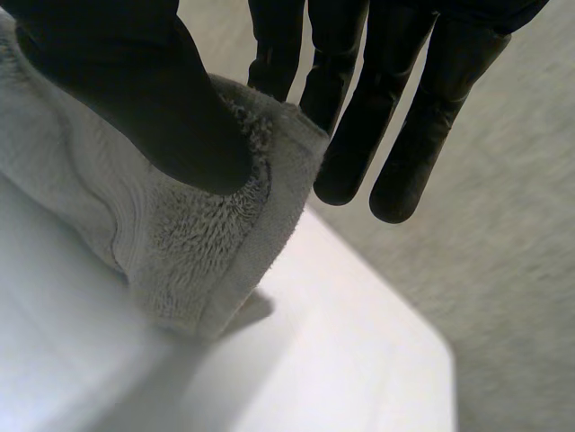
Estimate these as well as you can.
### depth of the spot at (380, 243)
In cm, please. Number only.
71.1

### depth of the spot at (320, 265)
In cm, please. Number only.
63.4

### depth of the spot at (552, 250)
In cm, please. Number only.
59.7

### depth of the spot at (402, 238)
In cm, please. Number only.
69.1

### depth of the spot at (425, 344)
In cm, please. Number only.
67.0

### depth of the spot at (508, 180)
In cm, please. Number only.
59.8

